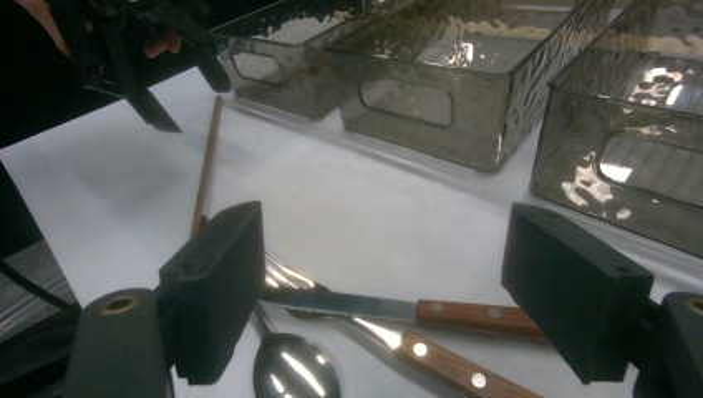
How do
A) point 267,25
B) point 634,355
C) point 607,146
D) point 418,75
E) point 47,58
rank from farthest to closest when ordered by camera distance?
1. point 47,58
2. point 267,25
3. point 418,75
4. point 607,146
5. point 634,355

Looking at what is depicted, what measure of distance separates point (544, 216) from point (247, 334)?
6.60 inches

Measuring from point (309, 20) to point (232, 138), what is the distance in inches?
9.10

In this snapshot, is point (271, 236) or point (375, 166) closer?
point (271, 236)

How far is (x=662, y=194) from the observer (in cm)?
17.7

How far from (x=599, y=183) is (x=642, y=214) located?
0.026m

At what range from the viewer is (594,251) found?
72 millimetres

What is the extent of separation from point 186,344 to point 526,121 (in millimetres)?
272

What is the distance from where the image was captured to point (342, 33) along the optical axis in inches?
13.26

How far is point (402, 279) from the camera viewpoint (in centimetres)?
20.9

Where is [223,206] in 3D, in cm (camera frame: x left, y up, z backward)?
(10.1, -0.5, -28.7)

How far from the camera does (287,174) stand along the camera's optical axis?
304 millimetres

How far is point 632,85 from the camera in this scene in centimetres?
31.7

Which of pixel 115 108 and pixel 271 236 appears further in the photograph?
pixel 115 108

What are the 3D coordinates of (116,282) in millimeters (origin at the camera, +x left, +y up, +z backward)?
(159, -56, -244)

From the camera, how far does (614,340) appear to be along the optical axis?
0.067m

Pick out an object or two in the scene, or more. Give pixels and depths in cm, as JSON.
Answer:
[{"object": "steel spoon", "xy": [294, 370], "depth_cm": 17.7}]

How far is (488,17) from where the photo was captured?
44.2cm
